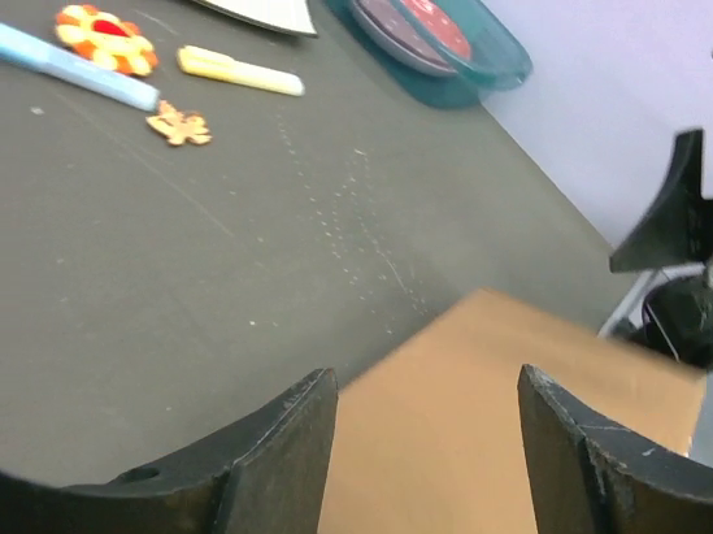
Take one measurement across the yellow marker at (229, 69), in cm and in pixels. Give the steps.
Real size: about 12.0 cm
Edge pixels: (178, 56), (304, 88)
Size in the image = sqrt((304 - 178)^2 + (88 - 56)^2) = 130 px
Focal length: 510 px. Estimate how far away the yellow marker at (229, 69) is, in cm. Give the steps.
Distance from the camera = focal length * real size / size in the image = 510 * 12.0 / 130 = 47.1 cm
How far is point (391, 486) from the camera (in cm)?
23.4
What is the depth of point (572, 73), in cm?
74.5
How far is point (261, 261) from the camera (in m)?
0.384
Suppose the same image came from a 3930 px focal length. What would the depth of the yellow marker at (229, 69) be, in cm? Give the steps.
Distance from the camera = focal length * real size / size in the image = 3930 * 12.0 / 130 = 362.8 cm
